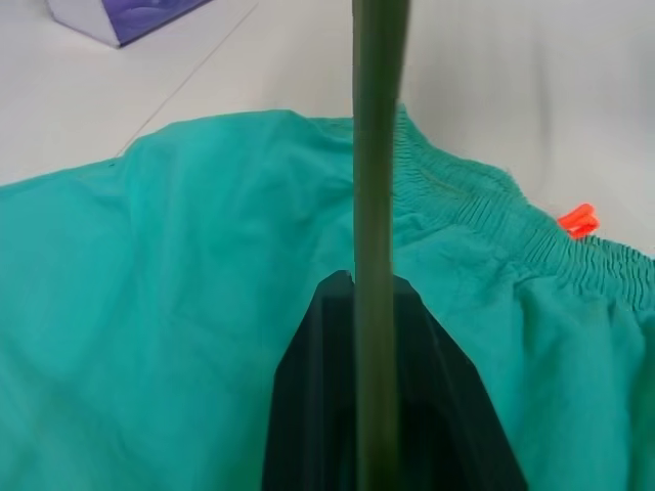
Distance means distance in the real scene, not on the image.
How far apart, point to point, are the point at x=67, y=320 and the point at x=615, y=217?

27.6 cm

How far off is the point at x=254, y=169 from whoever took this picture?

21.1 cm

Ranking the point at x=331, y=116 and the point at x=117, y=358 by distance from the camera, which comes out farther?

The point at x=331, y=116

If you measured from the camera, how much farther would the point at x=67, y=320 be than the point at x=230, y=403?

2.4 cm

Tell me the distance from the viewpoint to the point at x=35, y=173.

24.7 cm

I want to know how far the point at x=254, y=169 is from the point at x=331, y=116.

9.0 cm

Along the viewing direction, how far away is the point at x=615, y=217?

21.4 cm

